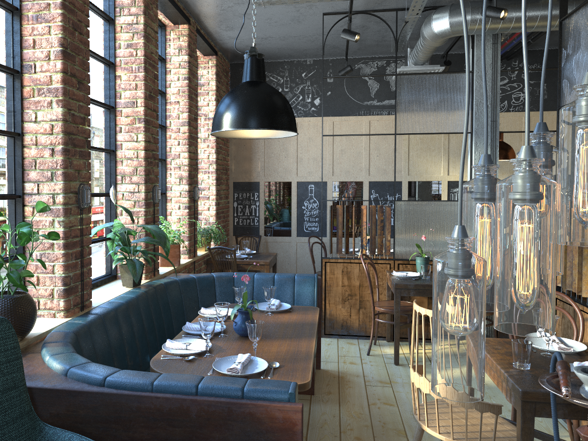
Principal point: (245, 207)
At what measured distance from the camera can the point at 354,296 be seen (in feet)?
17.0

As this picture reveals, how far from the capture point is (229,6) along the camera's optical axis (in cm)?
493

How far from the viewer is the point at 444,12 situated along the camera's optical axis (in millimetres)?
4419

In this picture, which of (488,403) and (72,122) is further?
(72,122)

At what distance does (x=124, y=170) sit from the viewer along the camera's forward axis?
13.1 ft

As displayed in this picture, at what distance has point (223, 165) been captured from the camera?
22.2 ft

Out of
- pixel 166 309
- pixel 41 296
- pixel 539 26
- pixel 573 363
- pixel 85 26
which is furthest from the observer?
pixel 539 26

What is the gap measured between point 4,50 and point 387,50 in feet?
16.5

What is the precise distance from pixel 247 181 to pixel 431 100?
2.86 meters

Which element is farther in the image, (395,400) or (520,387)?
(395,400)

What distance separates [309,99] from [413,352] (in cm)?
501

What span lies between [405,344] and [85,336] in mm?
3442

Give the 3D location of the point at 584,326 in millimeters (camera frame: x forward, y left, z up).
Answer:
(3084, -2067, -725)

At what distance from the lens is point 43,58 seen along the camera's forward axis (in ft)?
9.09

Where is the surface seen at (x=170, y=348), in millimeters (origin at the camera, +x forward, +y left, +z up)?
(2754, 407, -766)

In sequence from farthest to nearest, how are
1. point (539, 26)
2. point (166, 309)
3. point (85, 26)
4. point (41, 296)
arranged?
point (539, 26) > point (166, 309) > point (85, 26) > point (41, 296)

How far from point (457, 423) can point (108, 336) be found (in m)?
1.87

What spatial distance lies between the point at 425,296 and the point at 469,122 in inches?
71.9

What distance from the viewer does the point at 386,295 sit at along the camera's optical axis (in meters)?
5.06

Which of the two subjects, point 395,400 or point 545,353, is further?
point 395,400

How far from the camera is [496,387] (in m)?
3.91

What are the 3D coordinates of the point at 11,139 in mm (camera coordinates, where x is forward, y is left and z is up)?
(2775, 1288, 371)

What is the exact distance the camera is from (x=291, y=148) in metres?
6.98
